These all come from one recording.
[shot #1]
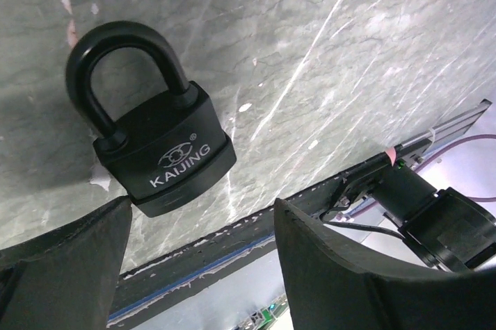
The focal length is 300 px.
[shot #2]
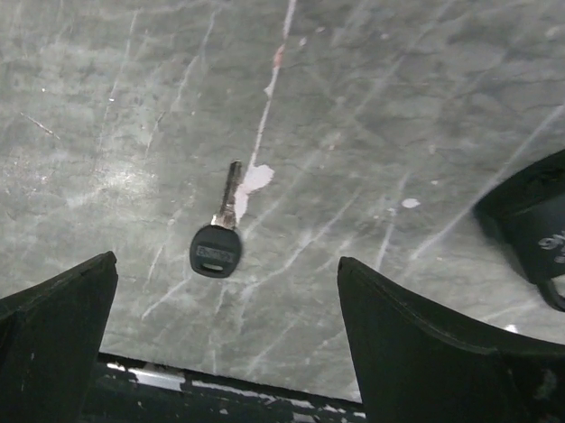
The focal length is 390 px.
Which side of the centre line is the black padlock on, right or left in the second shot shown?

right

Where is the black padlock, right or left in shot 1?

left

